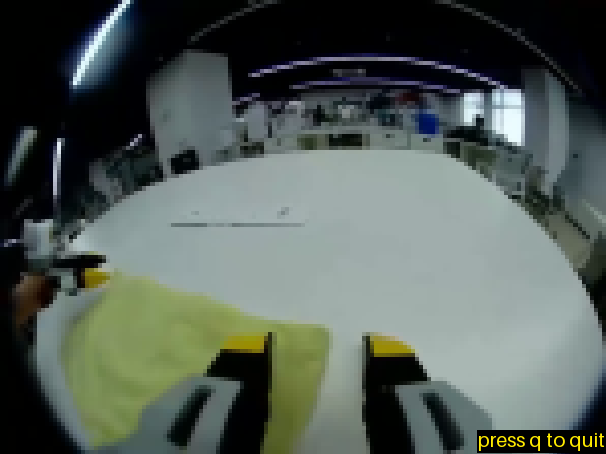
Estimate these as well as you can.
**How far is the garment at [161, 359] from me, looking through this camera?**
4in

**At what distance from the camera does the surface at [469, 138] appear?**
59in

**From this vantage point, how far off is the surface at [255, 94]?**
178in

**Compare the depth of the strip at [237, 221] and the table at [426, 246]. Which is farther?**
the strip

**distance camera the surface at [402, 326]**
5in

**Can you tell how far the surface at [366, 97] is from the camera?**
176in

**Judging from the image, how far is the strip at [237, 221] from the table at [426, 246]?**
11in

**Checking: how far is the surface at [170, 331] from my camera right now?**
5in

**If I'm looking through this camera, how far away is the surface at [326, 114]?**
194in

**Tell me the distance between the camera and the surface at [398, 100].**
168in

